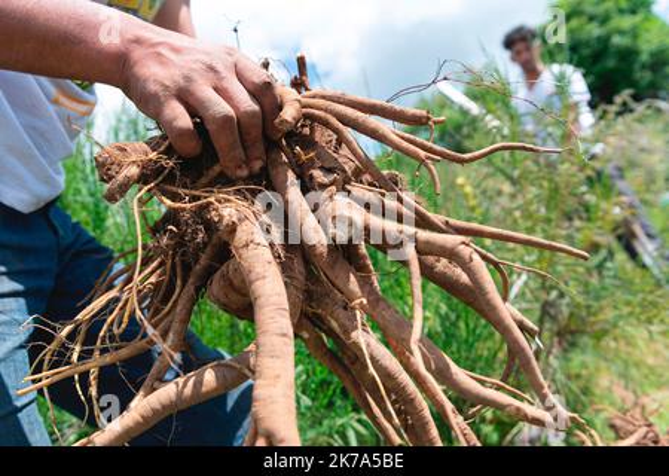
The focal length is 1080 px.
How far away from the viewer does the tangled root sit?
951 mm
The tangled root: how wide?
420 mm
